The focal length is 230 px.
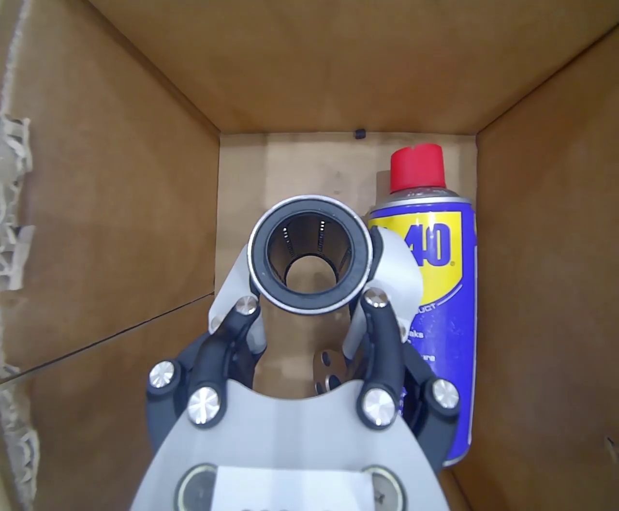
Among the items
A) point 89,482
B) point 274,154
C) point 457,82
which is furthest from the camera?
point 274,154

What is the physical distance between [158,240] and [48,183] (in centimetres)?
6.2

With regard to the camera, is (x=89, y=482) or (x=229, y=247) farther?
(x=229, y=247)

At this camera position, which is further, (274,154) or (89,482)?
(274,154)

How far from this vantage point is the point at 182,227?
0.157 metres

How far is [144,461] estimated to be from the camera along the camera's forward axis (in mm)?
127

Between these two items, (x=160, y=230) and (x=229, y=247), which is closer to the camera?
(x=160, y=230)

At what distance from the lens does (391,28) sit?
0.092 metres

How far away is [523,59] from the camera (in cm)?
9.7

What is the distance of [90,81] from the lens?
8.7 cm

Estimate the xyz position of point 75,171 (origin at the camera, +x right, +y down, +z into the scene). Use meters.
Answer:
(-0.090, -0.031, 0.086)

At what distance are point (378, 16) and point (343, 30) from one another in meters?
0.016

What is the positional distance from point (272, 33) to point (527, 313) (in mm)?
201

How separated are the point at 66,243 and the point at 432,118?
0.219 m

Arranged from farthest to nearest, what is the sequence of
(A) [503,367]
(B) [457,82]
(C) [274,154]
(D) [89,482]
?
(C) [274,154] > (A) [503,367] > (B) [457,82] > (D) [89,482]

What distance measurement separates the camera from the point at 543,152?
0.115 metres

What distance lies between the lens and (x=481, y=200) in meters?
0.170

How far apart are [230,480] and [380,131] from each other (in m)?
0.214

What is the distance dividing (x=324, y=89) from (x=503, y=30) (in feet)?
0.292

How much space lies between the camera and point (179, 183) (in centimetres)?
15.1

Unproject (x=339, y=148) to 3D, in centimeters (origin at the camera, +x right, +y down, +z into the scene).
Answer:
(3.0, -8.3, 18.9)

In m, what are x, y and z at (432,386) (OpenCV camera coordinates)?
(0.040, 0.042, 0.068)

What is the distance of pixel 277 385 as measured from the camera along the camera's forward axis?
203 millimetres
